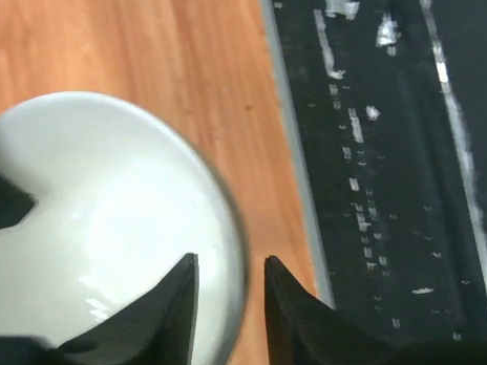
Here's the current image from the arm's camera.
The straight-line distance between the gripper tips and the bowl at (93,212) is 7.4cm.
